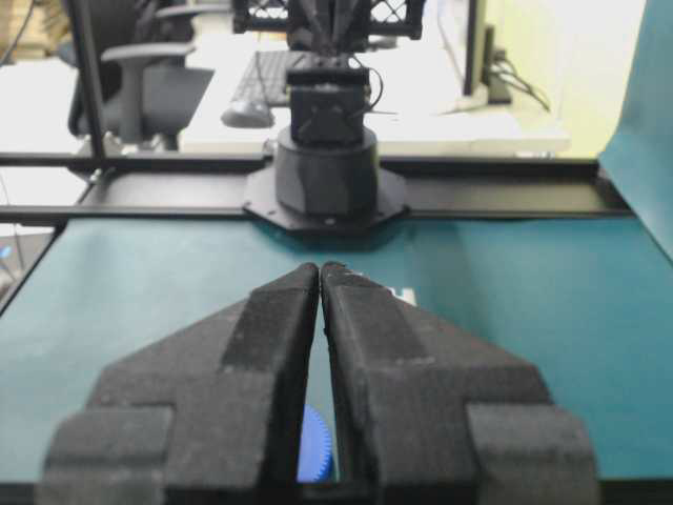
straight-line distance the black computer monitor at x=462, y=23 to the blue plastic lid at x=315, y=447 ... 99.3cm
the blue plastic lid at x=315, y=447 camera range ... 45.0cm
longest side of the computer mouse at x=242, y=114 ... 7.9cm
